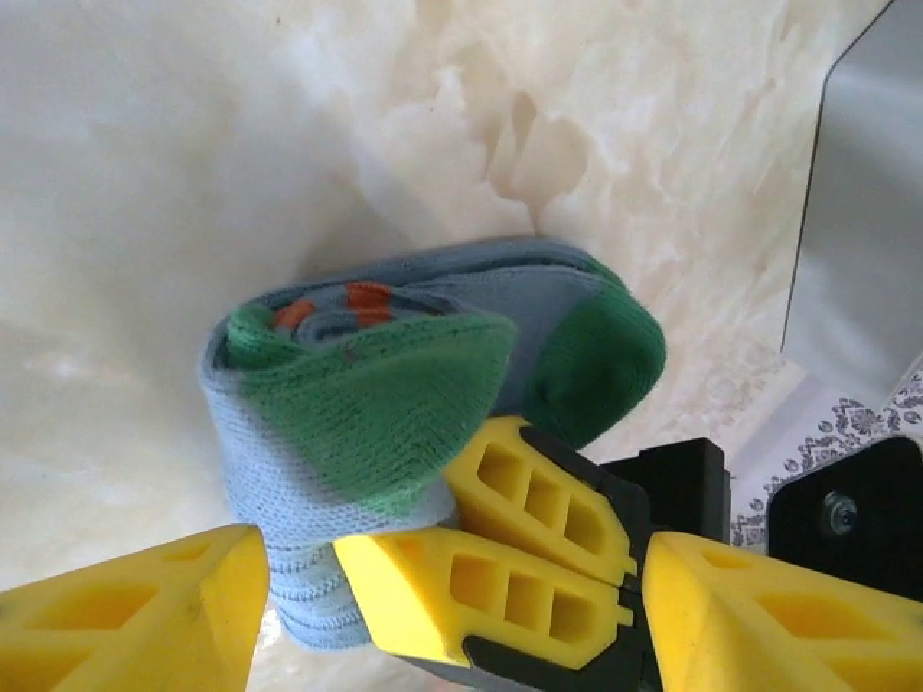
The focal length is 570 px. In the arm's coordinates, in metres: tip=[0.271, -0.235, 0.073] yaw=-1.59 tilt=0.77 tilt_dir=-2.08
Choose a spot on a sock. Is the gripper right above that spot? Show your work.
Sock: at (348, 397)
Where the gripper would land: (395, 487)
Offset right in the image ≈ -0.002 m
Offset up in the image ≈ 0.020 m
Image right, in the arm's axes = (cos(yaw), sin(yaw)) = (cos(-1.59), sin(-1.59)) = (-0.019, -1.000)
Image up, in the arm's axes = (-sin(yaw), cos(yaw)) = (1.000, -0.019)
Move = offset right × image right + offset up × image up = -0.002 × (-0.019, -1.000) + 0.020 × (1.000, -0.019) = (0.020, 0.002) m
Goal = tip + move = (0.271, -0.235) + (0.020, 0.002) = (0.291, -0.233) m
Distance to move = √(0.020² + 0.002²) = 0.02010 m
Lined up (within 0.02 m)? 0.02010 ≥ 0.02, so no
